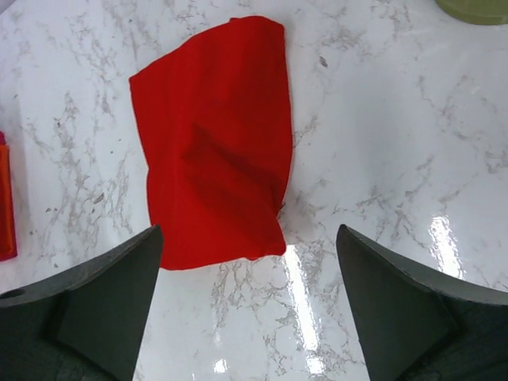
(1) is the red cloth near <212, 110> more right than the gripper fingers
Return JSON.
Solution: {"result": false}
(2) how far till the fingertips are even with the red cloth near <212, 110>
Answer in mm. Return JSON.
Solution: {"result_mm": 168}
